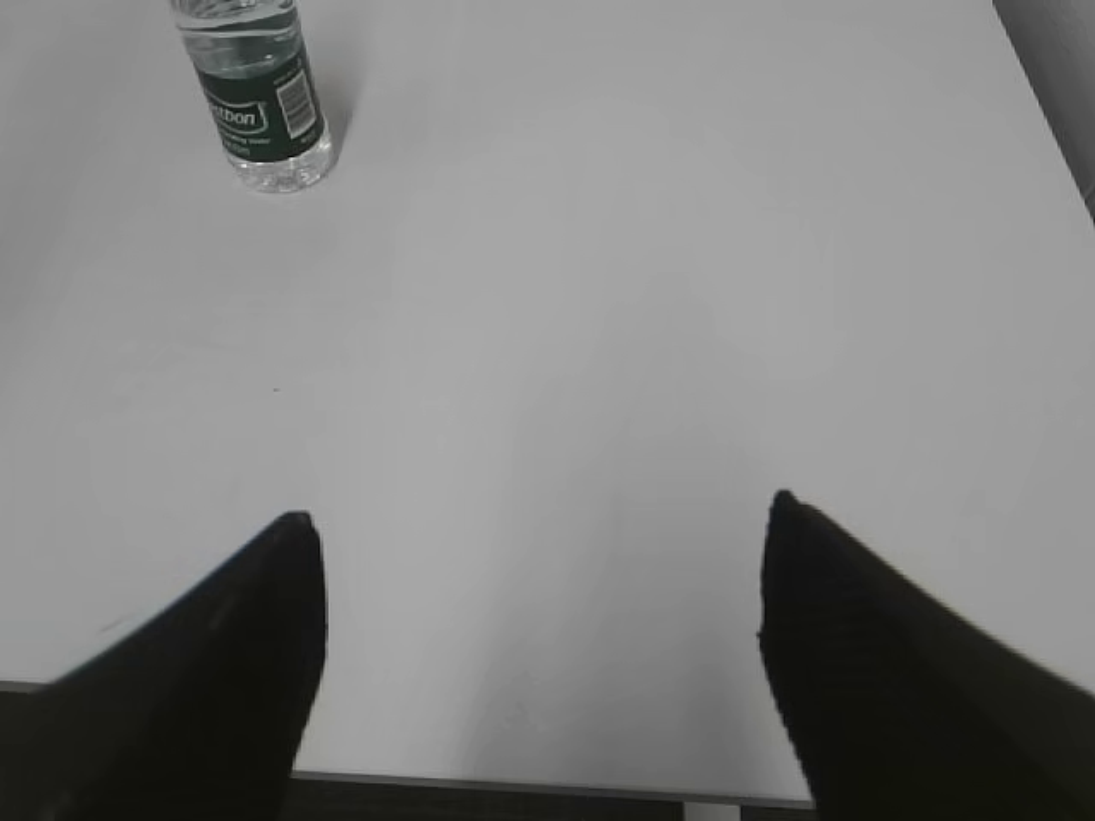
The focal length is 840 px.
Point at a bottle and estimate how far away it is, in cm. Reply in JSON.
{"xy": [259, 94], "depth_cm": 42.7}
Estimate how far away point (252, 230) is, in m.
0.462
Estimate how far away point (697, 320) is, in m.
0.423
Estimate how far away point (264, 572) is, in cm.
9.8
